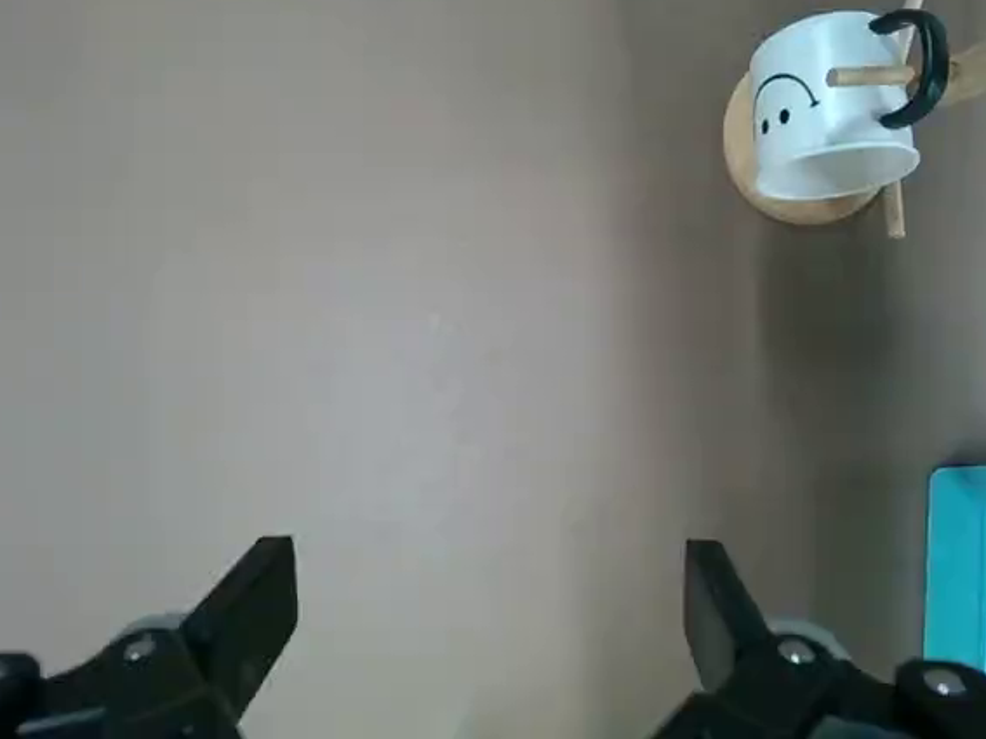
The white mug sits thirty-eight centimetres from the camera.
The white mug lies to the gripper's right.
